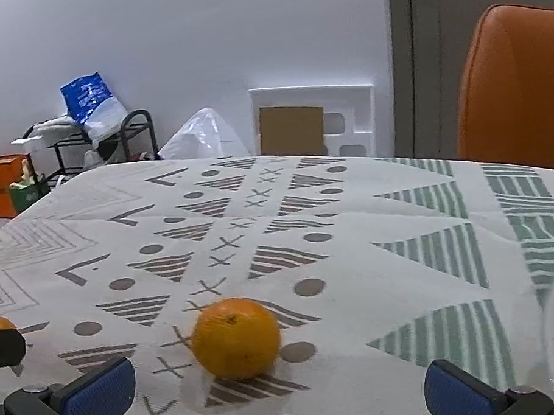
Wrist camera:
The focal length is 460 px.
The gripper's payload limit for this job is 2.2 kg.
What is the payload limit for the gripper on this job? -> The gripper's payload limit is 2.2 kg.
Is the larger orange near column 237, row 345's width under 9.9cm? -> yes
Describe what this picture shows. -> An orange fruit sits on a table covered with a white cloth patterned with triangles and dots, with gripper tips at the bottom edge and a chair, a rack and a white wall behind.
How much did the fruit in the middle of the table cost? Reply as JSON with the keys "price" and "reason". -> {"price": null, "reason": "The price can't be told from the photo."}
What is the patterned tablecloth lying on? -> On a table
